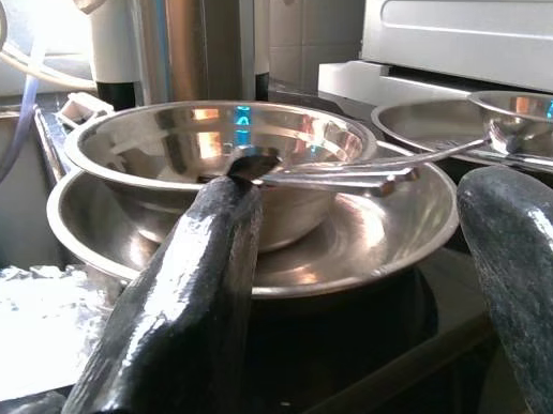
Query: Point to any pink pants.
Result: not in the image
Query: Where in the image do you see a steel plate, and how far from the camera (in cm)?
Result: (379, 246), 20.0cm
